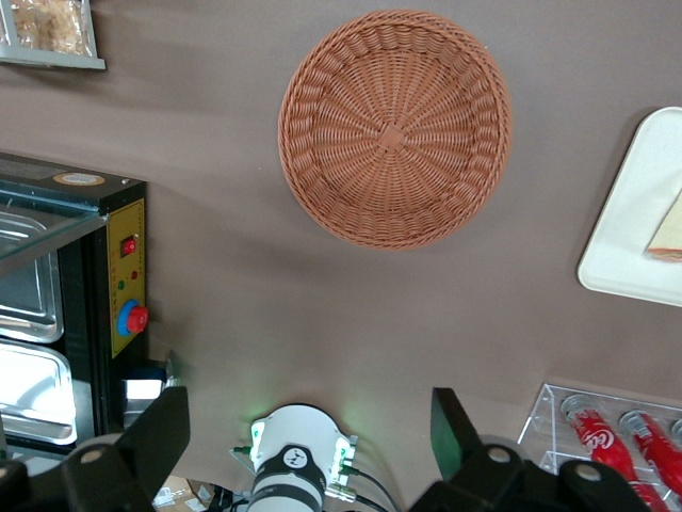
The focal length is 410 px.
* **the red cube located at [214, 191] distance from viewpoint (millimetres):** can't see any red cube
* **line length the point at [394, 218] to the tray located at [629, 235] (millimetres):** 343
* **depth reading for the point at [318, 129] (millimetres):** 572
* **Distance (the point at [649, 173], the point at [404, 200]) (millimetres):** 336
